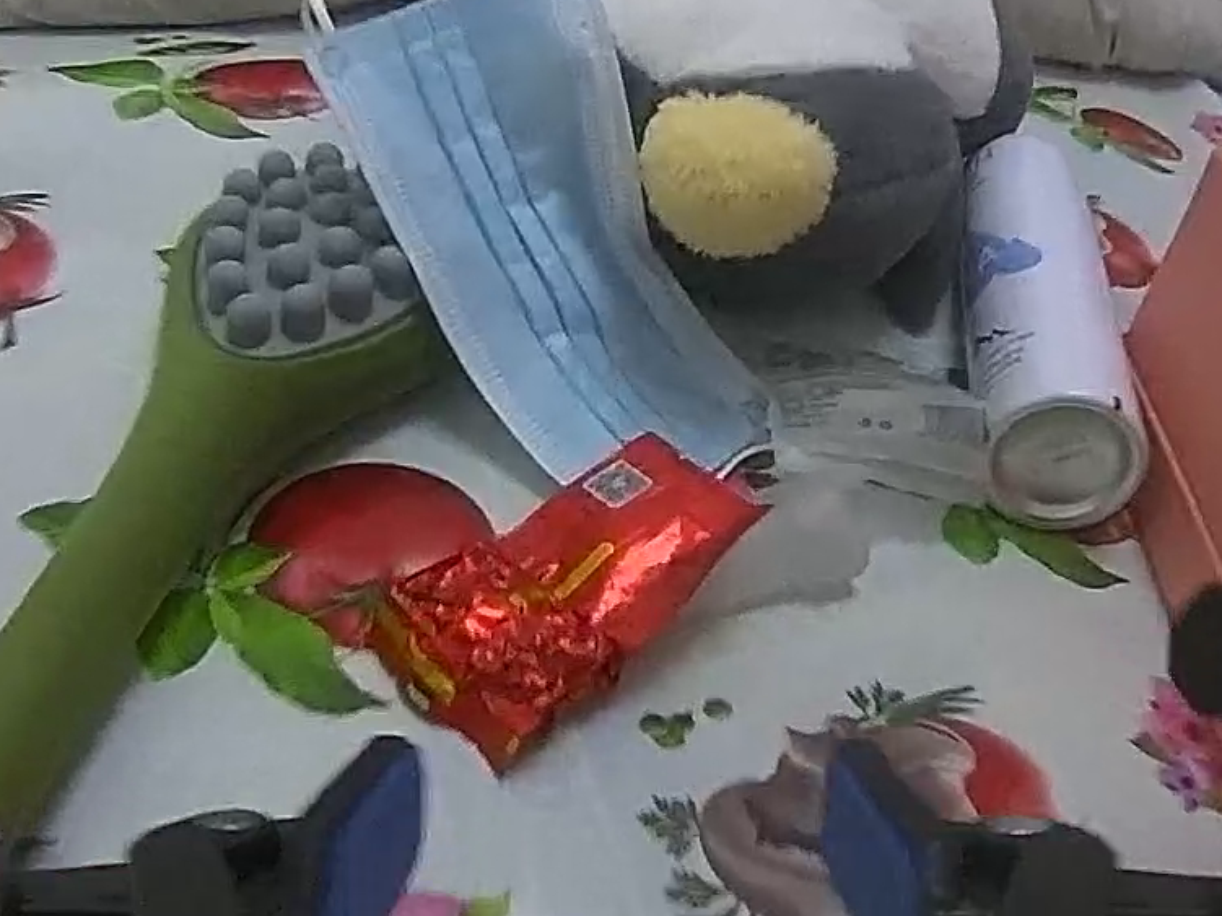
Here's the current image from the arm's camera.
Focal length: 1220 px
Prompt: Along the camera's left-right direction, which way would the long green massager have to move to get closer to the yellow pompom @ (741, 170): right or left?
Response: right

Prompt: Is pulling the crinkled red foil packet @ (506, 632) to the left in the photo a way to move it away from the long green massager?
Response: no

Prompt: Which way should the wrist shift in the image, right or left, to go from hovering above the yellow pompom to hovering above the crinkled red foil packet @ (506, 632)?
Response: left

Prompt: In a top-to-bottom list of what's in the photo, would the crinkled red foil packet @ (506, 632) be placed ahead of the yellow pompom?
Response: no

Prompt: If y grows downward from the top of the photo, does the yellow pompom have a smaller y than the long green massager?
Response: yes

